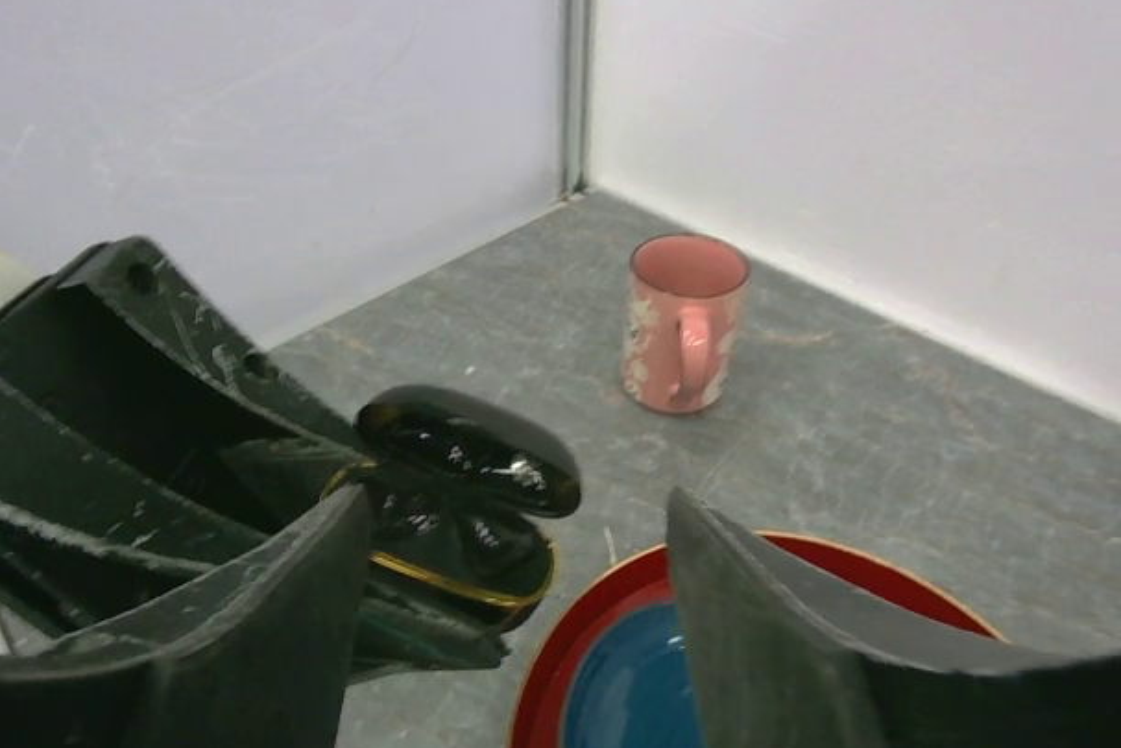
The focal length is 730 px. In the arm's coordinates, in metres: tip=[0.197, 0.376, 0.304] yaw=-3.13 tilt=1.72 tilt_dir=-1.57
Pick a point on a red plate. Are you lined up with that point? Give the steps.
Red plate: at (638, 580)
Where the gripper would land if lowered straight down: (519, 548)
Offset right in the picture: about 0.066 m
Offset up in the picture: about 0.172 m (measured in the arm's xy plane; from this camera angle, the point appears below the landing spot)
Picture right, in the arm's axes = (cos(yaw), sin(yaw)) = (cos(-3.13), sin(-3.13)) = (-1.000, -0.012)
Picture up, in the arm's axes = (-sin(yaw), cos(yaw)) = (0.012, -1.000)
Move = offset right * picture right + offset up * picture up = 0.066 * (-1.000, -0.012) + 0.172 * (0.012, -1.000) = (-0.064, -0.173) m
New position = tip + move = (0.197, 0.376) + (-0.064, -0.173) = (0.133, 0.203) m
Distance to move = sqrt((-0.064)^2 + (-0.173)^2) = 0.184 m
Lined up (within 0.02 m)? 0.184 >= 0.02, so no
